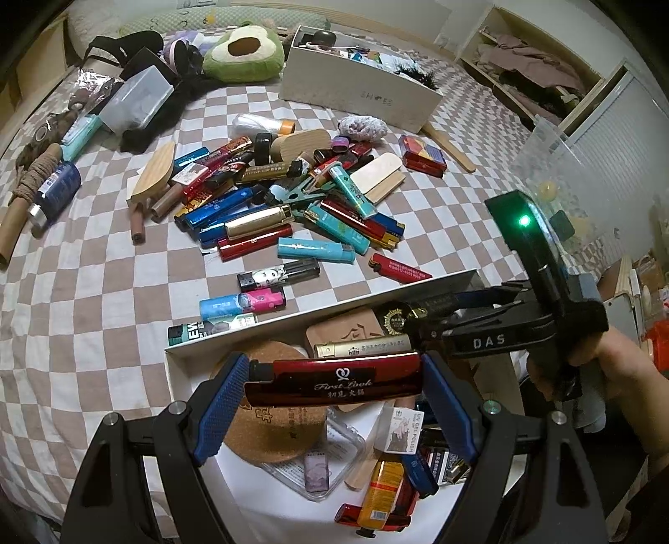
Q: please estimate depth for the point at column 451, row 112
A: Looks like 58 centimeters.
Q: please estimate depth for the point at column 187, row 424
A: Looks like 6 centimeters.
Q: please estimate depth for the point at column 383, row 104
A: Looks like 40 centimeters.
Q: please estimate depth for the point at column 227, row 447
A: Looks like 17 centimeters.
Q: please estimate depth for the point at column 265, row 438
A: Looks like 16 centimeters.
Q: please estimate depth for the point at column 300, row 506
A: Looks like 16 centimeters.
